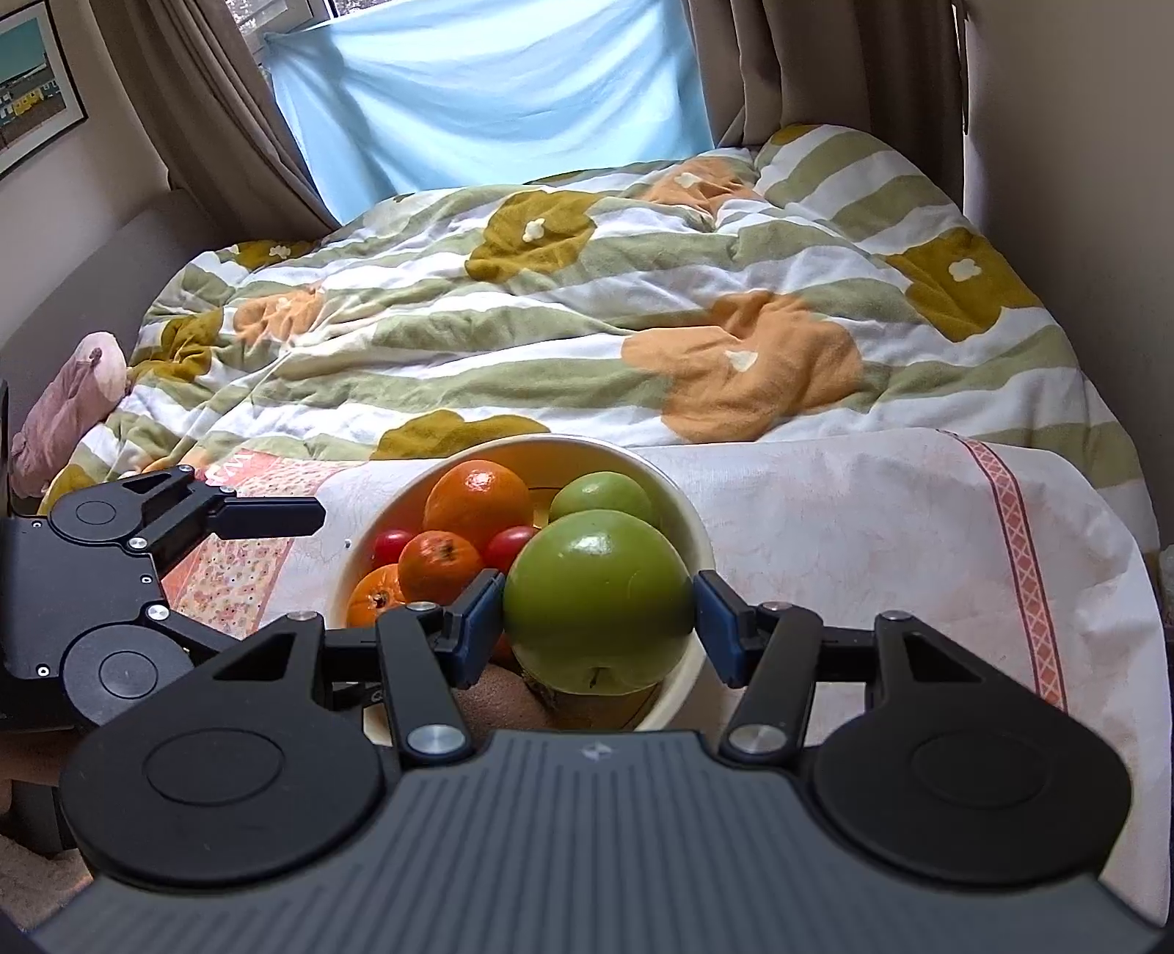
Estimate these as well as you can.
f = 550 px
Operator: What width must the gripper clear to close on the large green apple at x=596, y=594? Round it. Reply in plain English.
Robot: Side to side, the width of the large green apple at x=596, y=594 is about 4 centimetres.
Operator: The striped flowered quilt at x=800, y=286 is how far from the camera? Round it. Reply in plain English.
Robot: The camera sees the striped flowered quilt at x=800, y=286 at a depth of 65 centimetres.
